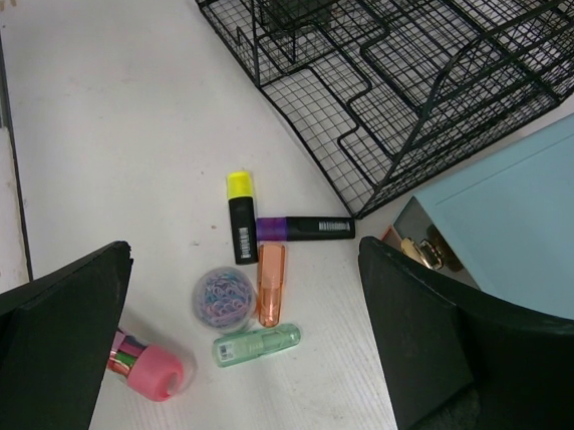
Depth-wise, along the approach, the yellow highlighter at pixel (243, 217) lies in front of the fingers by 0.18 m.
